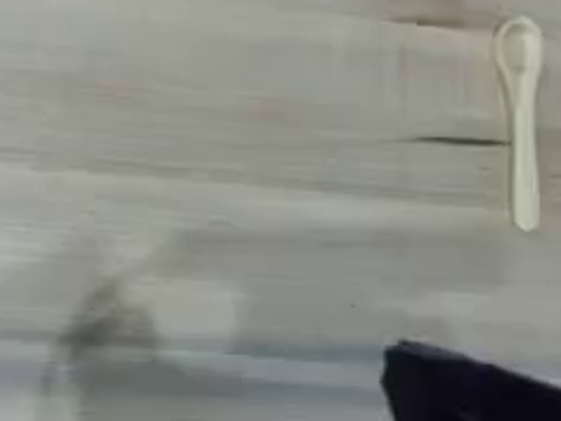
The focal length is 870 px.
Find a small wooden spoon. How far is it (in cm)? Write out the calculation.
Location: (519, 36)
Opposite edges: (518, 17), (518, 225)
Apparent size = 225 − 17 = 208 px
Physical size ≈ 10.9 cm
Depth = focal length × physical size ÷ apparent size = 870 × 10.9 ÷ 208 = 45.6 cm
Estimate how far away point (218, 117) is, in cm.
44.4
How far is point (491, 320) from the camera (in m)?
0.459
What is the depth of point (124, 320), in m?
0.444
